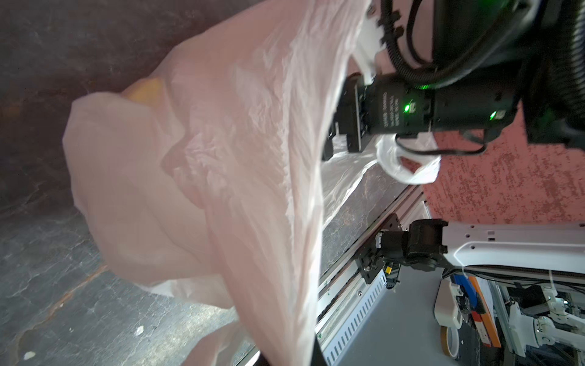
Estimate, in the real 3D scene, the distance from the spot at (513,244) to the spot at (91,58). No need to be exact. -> 0.59 metres
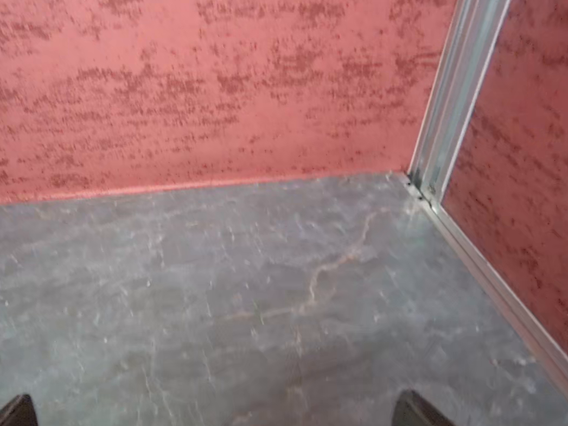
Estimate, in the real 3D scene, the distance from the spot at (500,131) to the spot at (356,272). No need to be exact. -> 0.21 metres
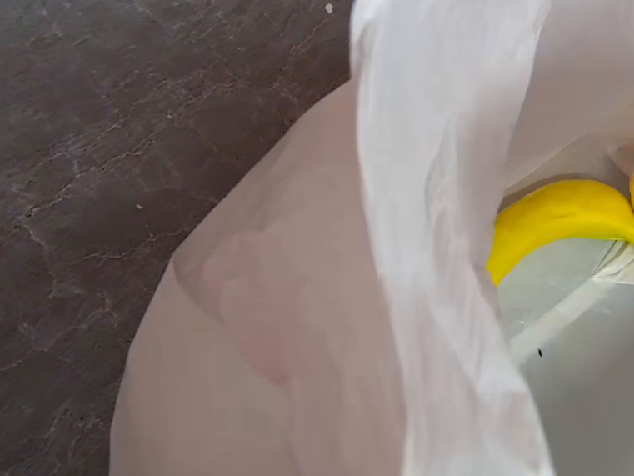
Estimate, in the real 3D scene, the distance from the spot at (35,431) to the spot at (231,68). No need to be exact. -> 0.20 metres
